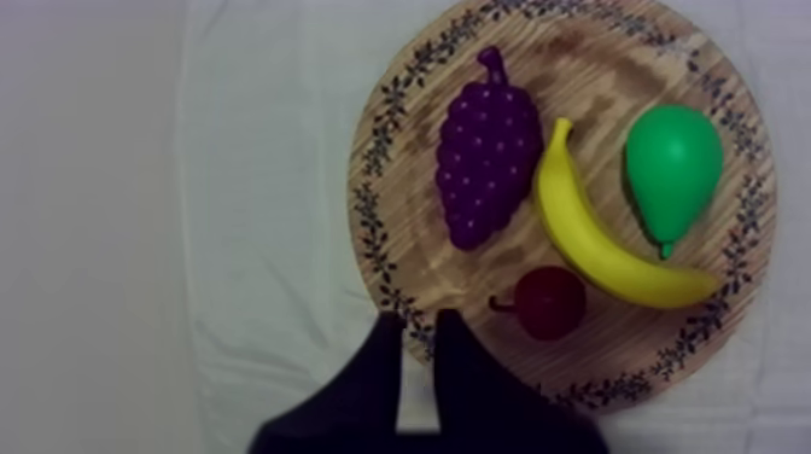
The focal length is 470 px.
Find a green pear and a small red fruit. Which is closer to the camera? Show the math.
Green pear: pixel (671, 163), depth ≈ 23.2 cm
Small red fruit: pixel (550, 302), depth ≈ 28.8 cm
Compare the depths: 23.2 < 28.8
Answer: green pear
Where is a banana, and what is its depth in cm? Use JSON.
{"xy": [591, 236], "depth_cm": 28.0}
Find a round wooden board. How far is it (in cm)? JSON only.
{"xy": [604, 74], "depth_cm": 29.8}
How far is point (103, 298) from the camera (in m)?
0.42
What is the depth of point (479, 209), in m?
0.31
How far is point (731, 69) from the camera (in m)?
0.25
